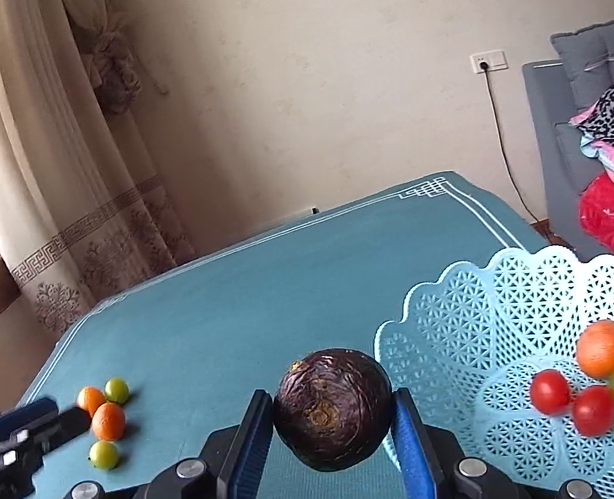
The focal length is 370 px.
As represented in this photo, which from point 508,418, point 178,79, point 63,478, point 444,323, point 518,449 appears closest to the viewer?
point 518,449

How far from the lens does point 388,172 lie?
5.082 feet

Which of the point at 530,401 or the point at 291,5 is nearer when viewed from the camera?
the point at 530,401

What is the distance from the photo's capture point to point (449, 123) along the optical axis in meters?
1.460

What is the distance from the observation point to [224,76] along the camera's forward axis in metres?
1.405

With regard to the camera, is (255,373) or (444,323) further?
(255,373)

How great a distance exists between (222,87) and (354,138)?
0.601 meters

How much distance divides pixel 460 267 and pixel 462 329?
0.139 feet

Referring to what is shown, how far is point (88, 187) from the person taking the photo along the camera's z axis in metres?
0.960

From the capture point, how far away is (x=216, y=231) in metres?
1.656

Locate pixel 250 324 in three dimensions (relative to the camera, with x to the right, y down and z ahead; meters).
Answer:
(-0.064, 0.083, 0.402)

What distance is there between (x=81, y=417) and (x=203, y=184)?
59.25 inches

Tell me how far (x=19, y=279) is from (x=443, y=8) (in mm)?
1787

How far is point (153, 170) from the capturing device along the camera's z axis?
1477 mm

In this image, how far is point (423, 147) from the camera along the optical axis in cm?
150.4

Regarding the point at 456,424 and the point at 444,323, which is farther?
the point at 444,323

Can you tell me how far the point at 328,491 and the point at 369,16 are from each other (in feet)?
5.308

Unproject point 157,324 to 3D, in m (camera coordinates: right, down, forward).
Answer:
(-0.217, 0.101, 0.489)

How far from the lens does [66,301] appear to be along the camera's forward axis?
0.738 m

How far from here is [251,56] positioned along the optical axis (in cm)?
137.5

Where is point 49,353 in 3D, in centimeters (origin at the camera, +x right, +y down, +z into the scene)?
(-66.3, 23.1, 73.3)

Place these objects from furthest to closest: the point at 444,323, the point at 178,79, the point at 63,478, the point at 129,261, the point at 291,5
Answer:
the point at 178,79 > the point at 291,5 > the point at 129,261 > the point at 63,478 > the point at 444,323

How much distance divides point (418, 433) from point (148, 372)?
1.267ft
